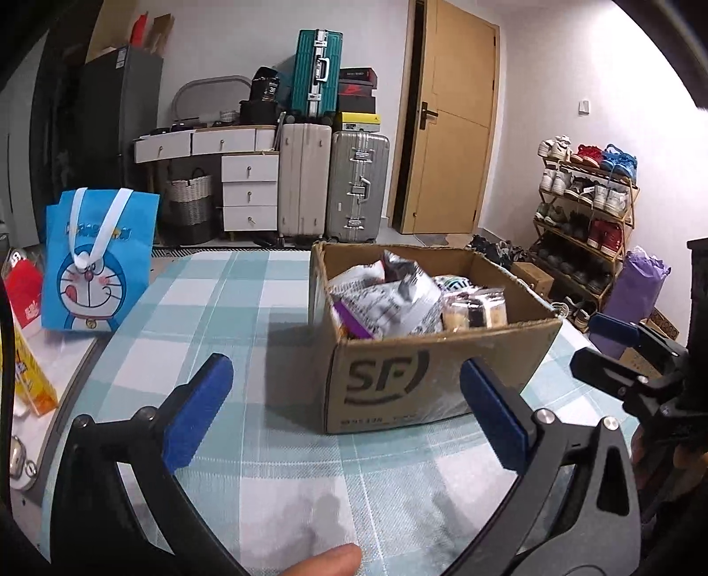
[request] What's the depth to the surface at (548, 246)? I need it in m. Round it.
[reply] The camera is 1.85 meters from the surface at (548, 246).
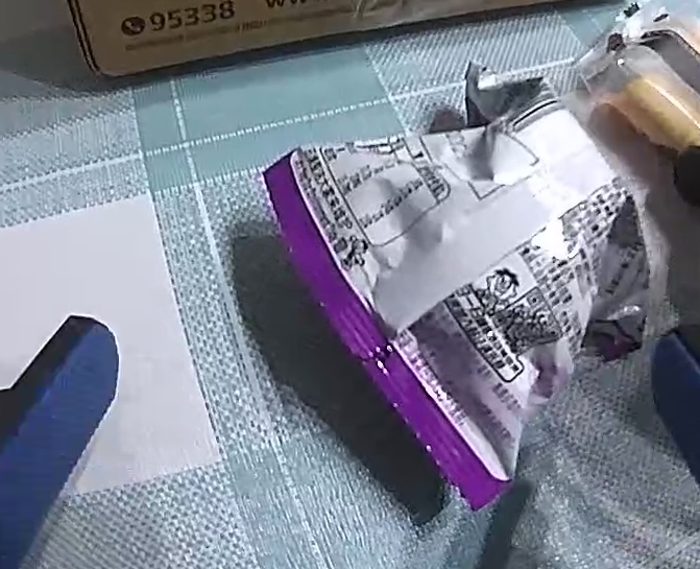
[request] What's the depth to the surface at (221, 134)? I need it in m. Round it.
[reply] The camera is 0.22 meters from the surface at (221, 134).
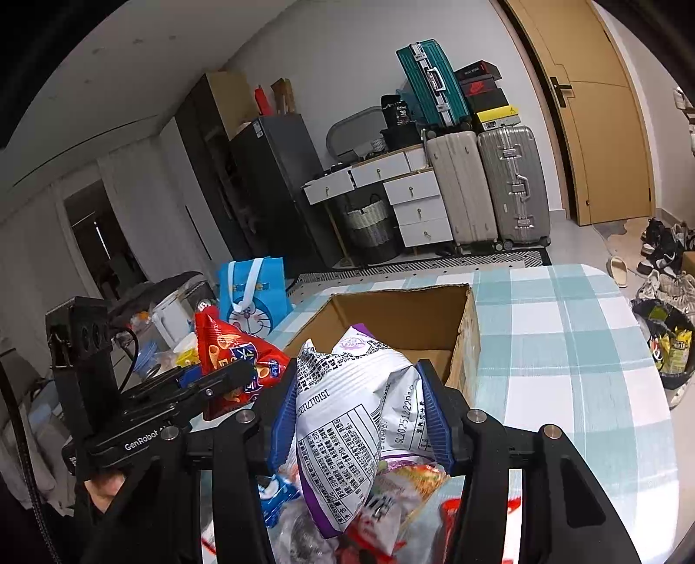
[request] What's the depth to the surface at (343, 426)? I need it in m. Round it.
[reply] The camera is 0.09 meters from the surface at (343, 426).
